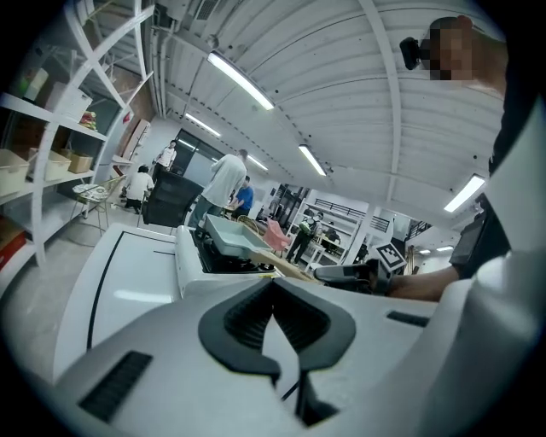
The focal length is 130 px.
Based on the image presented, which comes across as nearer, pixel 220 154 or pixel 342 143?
pixel 342 143

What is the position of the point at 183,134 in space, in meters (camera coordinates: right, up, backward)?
(-3.250, 3.102, -3.741)

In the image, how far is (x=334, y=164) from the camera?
3.111 meters

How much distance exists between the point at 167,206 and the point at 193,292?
1.389 metres

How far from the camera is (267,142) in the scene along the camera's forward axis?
11.511 ft

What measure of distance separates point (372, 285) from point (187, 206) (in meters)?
1.655

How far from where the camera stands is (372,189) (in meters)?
3.154

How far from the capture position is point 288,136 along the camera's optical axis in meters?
2.869

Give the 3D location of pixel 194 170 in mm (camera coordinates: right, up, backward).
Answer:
(-2942, 1812, -4313)

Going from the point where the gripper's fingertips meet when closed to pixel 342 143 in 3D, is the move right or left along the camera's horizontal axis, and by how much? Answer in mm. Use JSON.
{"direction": "right", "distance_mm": 1464}

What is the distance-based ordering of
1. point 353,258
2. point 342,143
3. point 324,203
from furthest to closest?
1. point 324,203
2. point 353,258
3. point 342,143

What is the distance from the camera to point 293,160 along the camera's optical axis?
398.2 centimetres

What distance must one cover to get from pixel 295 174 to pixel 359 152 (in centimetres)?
282.2

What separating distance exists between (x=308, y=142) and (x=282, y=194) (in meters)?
2.252

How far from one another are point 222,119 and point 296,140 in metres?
2.318

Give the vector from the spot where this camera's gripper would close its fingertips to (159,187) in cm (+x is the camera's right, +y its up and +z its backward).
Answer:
(-108.0, 34.7, -88.5)

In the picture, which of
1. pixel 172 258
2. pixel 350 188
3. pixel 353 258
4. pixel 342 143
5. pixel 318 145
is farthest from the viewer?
pixel 350 188

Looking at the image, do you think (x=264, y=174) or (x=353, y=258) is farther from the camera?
(x=264, y=174)

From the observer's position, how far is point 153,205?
3.386ft

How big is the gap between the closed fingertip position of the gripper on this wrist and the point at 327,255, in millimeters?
3726

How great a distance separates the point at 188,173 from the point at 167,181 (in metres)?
4.103

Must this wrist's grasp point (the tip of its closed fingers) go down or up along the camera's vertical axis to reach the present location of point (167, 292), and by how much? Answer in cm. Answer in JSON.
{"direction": "down", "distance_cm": 9.8}

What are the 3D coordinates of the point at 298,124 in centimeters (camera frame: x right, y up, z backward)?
(55.4, 195.1, -230.6)

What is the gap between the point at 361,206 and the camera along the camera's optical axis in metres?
4.005

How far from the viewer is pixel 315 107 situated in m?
1.721

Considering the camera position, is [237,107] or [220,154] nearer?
[237,107]

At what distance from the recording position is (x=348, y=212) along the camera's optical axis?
4169mm
